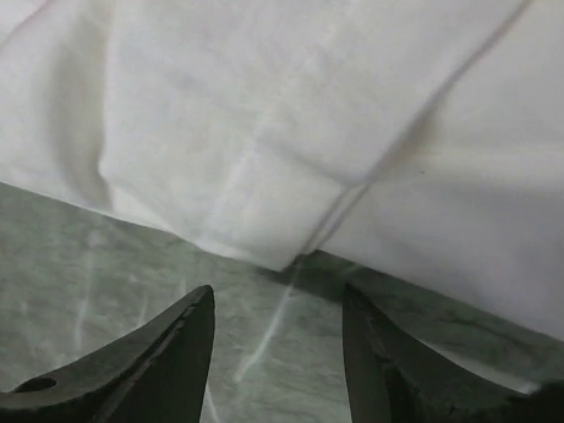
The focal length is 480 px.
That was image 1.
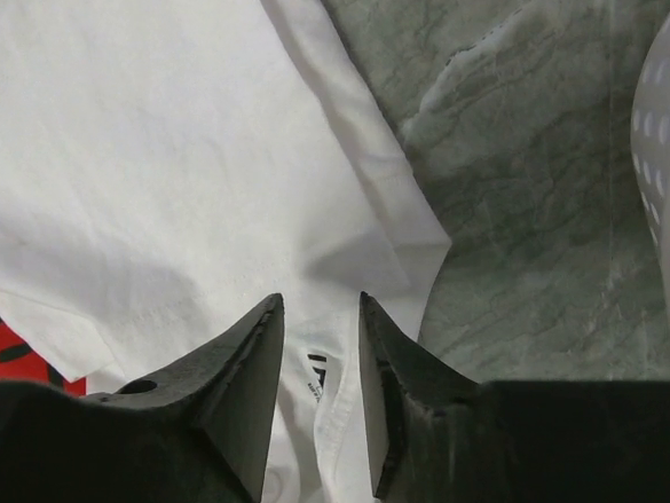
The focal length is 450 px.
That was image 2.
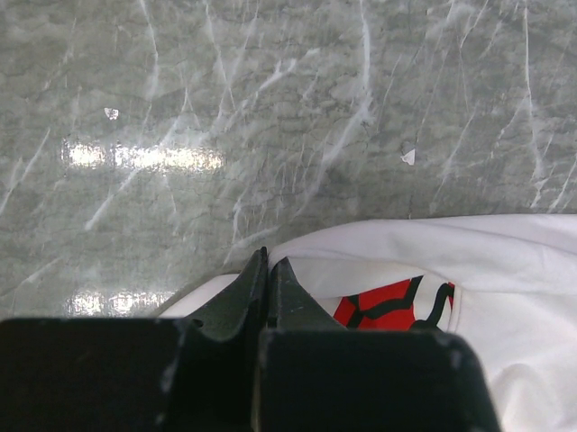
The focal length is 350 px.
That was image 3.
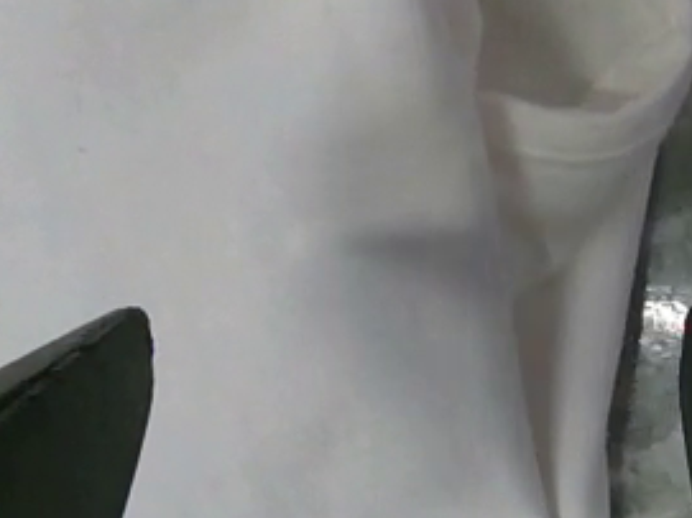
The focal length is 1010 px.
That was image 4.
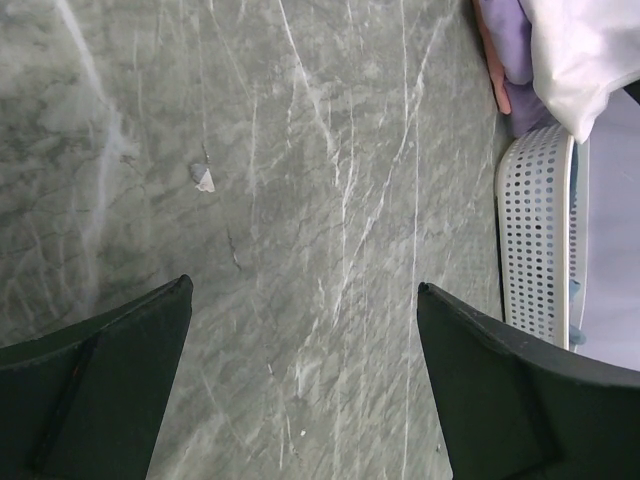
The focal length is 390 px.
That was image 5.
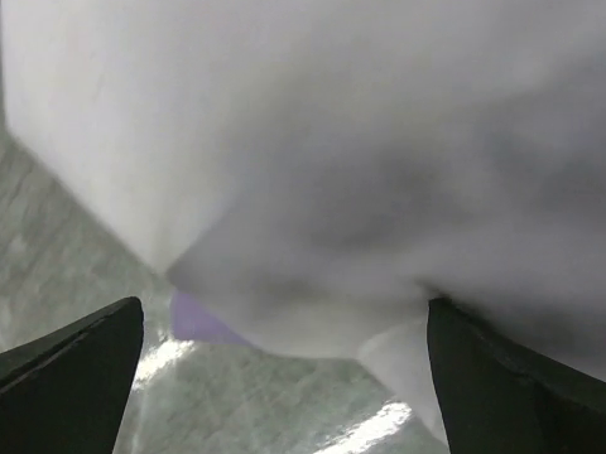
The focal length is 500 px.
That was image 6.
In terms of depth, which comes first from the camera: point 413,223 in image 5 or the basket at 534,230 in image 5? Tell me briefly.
Point 413,223 in image 5, I think.
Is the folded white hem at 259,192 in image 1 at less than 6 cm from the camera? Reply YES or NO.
NO
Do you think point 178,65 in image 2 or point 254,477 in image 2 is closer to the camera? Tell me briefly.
Point 254,477 in image 2.
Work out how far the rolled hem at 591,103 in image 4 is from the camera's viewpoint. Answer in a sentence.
It's about 15.0 cm away.
